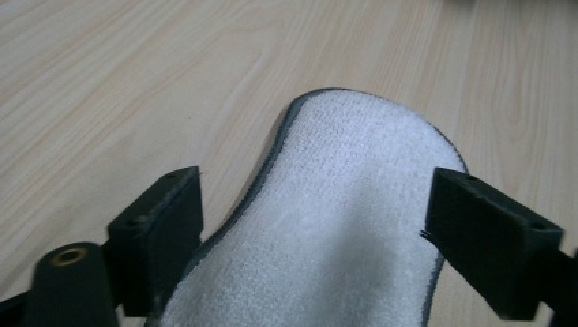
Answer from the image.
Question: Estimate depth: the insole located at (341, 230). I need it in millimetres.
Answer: 134mm.

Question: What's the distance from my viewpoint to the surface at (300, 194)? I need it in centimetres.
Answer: 13.9cm.

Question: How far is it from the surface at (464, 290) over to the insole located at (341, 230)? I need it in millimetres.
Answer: 63mm.

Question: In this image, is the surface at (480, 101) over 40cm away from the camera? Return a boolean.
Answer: False

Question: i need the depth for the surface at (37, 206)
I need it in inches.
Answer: 4.7in.

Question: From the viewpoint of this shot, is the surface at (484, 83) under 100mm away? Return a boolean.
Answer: False

